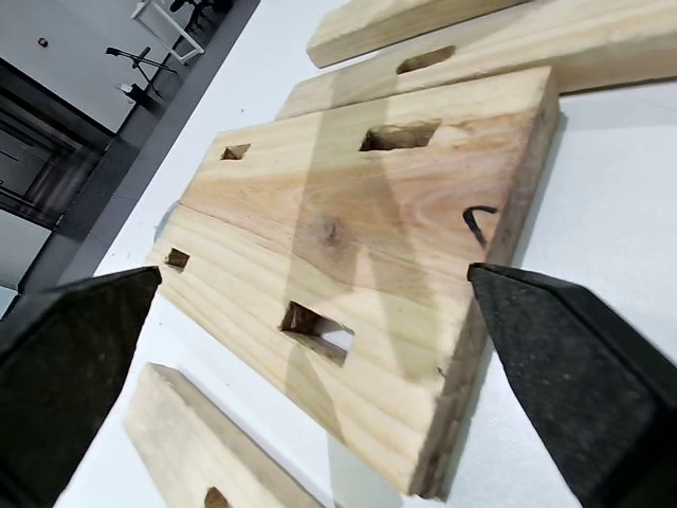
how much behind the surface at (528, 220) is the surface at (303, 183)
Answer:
5.3 centimetres.
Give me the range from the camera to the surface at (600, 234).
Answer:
11.2 centimetres.
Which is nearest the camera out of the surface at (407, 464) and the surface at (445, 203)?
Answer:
The surface at (407, 464).
